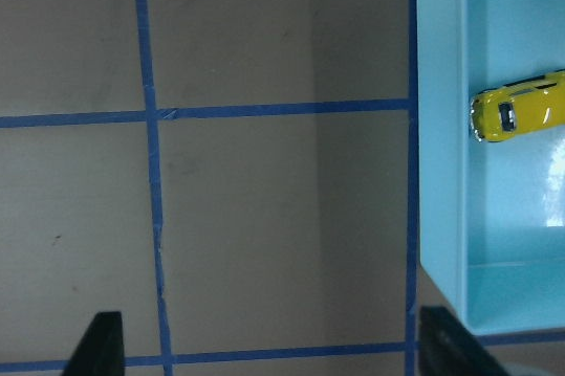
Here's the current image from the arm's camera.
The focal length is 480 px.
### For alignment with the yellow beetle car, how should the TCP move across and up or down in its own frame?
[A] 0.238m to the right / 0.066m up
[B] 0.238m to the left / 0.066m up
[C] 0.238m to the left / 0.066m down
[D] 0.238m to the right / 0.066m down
A

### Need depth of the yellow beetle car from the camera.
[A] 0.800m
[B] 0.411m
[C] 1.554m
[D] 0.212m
B

